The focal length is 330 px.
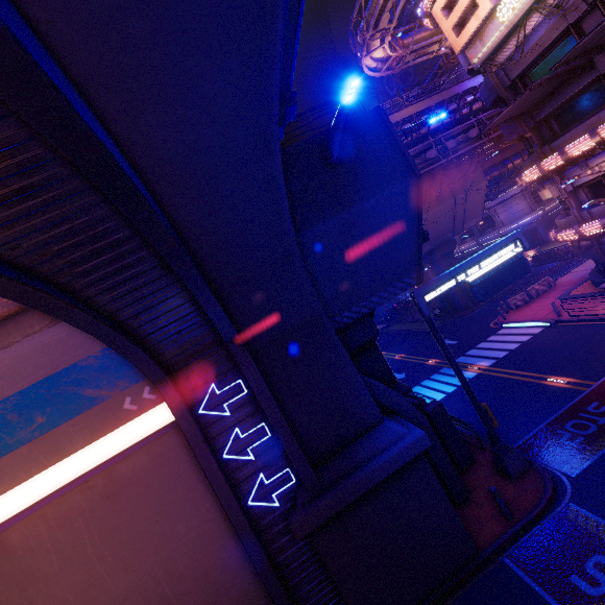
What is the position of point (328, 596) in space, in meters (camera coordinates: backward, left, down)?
(-9.50, -0.72, 8.08)

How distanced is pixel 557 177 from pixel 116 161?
1006 inches

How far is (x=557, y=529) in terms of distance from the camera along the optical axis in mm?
9485

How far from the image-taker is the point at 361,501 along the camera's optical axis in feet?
31.2

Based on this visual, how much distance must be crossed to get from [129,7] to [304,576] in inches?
481

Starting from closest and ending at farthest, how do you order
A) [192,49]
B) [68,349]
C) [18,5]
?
1. [18,5]
2. [192,49]
3. [68,349]

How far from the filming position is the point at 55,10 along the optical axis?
9.10 ft

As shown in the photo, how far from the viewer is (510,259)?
12736 millimetres

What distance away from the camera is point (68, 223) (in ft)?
15.3

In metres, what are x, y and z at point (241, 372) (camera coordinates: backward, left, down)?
(-9.74, 1.75, 2.01)

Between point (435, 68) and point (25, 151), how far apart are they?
43924mm

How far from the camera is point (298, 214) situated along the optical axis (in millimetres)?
10169

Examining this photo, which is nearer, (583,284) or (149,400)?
(149,400)

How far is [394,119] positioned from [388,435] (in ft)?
86.5

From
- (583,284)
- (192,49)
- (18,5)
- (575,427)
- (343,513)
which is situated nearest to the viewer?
(18,5)

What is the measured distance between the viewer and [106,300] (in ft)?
22.3

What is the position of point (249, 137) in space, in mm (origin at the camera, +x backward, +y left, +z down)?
(-5797, 923, -2923)

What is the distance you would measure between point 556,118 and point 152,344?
2549cm

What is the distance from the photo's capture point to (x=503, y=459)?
11.8 metres

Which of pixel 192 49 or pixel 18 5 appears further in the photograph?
pixel 192 49

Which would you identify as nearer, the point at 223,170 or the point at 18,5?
the point at 18,5

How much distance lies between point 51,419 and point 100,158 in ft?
26.2

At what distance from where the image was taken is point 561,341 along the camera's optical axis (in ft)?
62.2
